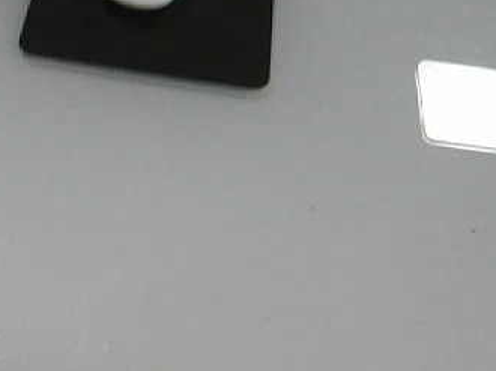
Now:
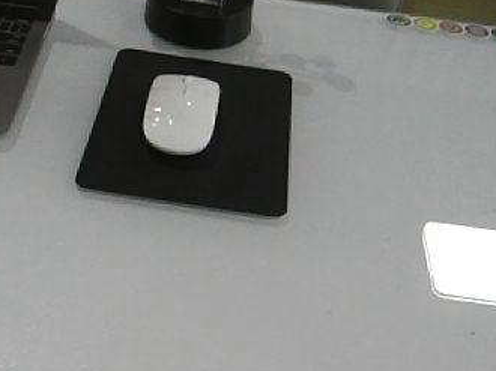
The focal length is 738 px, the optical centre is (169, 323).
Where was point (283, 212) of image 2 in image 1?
[265, 81]
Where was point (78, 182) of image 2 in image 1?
[23, 46]
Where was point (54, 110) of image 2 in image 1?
out of view
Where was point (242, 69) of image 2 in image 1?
out of view
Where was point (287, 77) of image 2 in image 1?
out of view
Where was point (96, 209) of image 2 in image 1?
[46, 81]
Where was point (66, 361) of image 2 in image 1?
[15, 273]
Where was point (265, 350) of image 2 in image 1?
[241, 254]
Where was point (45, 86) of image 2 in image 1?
out of view
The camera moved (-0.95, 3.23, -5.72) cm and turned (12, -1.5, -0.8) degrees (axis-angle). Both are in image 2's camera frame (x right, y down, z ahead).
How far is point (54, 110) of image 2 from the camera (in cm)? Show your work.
Same point in image 1: out of view, so can't triangulate
Estimated depth ≈ 63.0 cm
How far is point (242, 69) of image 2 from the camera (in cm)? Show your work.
Same point in image 1: out of view, so can't triangulate
Estimated depth ≈ 69.7 cm
